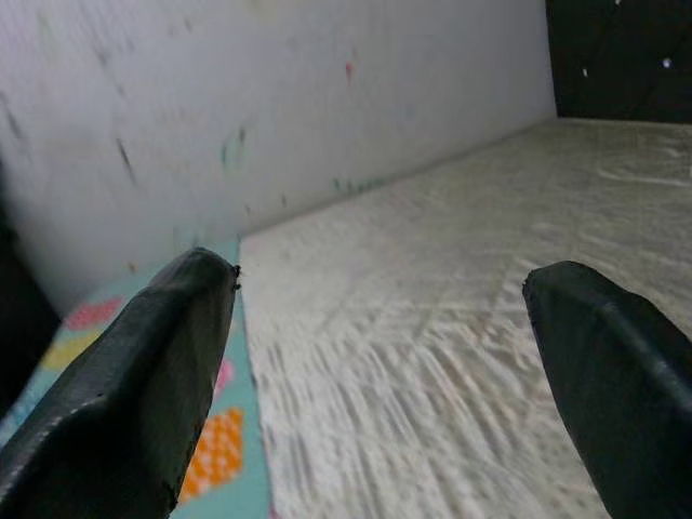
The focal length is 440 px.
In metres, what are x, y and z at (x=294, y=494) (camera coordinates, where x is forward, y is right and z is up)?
(0.501, -0.060, -0.275)

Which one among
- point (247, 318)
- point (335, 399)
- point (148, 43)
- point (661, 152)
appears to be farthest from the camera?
point (148, 43)

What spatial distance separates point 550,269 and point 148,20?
1.40 meters

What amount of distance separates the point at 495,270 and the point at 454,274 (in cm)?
7.5

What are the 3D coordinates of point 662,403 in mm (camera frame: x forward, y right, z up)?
(62, 45, -21)

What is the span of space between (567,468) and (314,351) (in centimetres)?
41.1

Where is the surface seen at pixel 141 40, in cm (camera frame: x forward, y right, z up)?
(120.1, -56.5, 58.6)

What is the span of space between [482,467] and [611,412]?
446 millimetres

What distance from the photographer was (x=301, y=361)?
724mm

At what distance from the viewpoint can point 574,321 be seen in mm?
83

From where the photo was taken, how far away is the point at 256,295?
0.99 metres

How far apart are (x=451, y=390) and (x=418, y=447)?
0.308ft

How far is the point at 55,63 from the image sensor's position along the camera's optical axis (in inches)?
46.00

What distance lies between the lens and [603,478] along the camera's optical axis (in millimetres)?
77

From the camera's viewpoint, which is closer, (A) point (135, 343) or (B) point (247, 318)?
(A) point (135, 343)

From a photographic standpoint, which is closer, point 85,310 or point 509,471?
point 509,471

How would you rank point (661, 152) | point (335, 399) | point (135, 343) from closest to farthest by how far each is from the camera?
1. point (135, 343)
2. point (335, 399)
3. point (661, 152)

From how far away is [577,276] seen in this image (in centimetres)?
8.8

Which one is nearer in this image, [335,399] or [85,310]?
[335,399]

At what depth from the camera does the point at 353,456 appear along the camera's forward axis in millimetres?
523

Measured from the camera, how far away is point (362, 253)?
1029mm

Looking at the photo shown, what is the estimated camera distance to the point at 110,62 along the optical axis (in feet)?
3.93

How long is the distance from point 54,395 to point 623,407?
0.08 m
